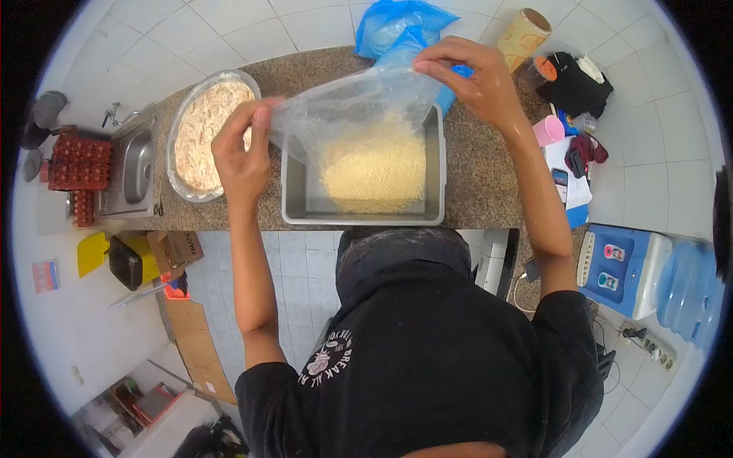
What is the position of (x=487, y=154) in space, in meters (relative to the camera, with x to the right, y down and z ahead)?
(0.352, -0.214, 0.639)

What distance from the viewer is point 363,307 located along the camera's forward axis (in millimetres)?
307

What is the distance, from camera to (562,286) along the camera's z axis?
25.2 cm

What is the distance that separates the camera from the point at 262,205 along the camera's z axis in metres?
0.668

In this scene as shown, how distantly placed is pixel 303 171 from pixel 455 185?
1.445 ft

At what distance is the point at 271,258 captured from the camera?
5.144 ft

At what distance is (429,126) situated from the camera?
0.600 m

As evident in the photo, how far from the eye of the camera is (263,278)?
31.9 cm

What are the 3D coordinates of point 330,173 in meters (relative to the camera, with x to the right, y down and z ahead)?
(-0.116, -0.140, 0.636)

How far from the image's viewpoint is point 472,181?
64.4 cm

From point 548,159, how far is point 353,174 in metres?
0.628

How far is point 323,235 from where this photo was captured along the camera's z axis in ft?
5.203

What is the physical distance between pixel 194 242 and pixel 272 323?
1.763 meters

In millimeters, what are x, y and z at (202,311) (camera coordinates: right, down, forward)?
(-1604, 824, 1671)

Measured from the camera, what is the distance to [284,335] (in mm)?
1620
